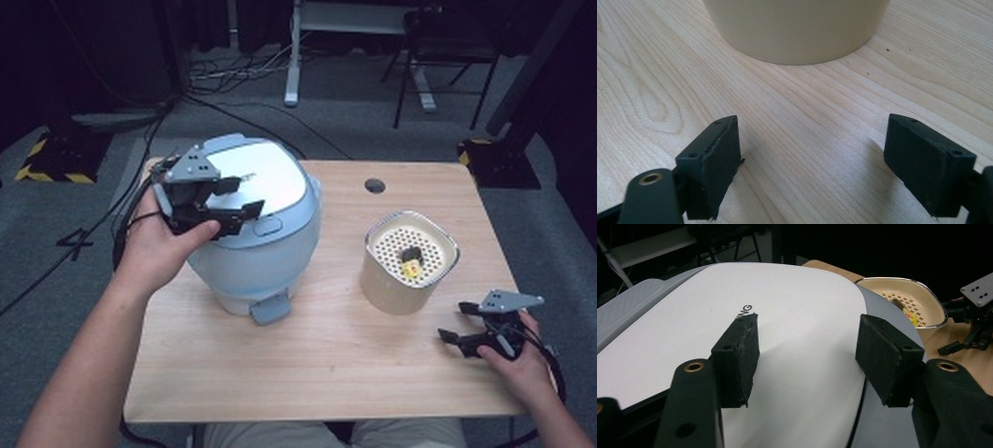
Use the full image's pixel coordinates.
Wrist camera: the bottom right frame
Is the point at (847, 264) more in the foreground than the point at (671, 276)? yes
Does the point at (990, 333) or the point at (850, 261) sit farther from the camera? the point at (850, 261)
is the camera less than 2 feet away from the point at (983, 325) yes
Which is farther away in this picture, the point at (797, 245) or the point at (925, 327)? the point at (797, 245)
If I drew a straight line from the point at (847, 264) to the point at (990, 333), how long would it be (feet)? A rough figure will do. 4 feet
